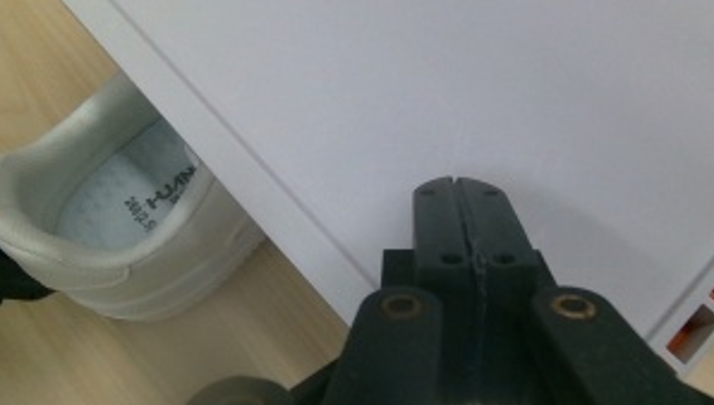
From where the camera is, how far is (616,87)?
11.8cm

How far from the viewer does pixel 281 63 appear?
0.132 meters

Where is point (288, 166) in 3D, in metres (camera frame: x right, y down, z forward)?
(-0.015, -0.008, 0.122)

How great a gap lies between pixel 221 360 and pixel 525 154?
0.218 meters

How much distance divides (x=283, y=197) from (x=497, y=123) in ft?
0.171

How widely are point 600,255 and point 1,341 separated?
31.7 cm

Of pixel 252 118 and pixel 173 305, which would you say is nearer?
pixel 252 118

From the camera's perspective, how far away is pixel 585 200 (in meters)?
0.110

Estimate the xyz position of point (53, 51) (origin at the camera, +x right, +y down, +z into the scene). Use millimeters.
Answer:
(-196, -99, 357)

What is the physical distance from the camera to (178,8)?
142mm

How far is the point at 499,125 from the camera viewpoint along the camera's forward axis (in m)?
0.119

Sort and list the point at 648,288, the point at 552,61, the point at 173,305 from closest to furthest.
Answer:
the point at 648,288
the point at 552,61
the point at 173,305

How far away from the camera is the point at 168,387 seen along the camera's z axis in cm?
28.0

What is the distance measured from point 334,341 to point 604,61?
7.95 inches

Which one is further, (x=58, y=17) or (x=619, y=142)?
(x=58, y=17)

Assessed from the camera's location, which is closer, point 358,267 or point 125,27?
point 358,267

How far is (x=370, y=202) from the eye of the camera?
0.383 feet

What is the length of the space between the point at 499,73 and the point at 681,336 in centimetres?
7.1

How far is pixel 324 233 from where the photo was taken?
11.5 centimetres

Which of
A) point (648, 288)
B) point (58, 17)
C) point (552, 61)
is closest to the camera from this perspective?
point (648, 288)

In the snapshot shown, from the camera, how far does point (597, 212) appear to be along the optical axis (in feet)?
0.358

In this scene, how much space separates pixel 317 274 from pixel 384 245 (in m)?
0.016

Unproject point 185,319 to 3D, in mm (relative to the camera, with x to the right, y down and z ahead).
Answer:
(-91, 63, 290)
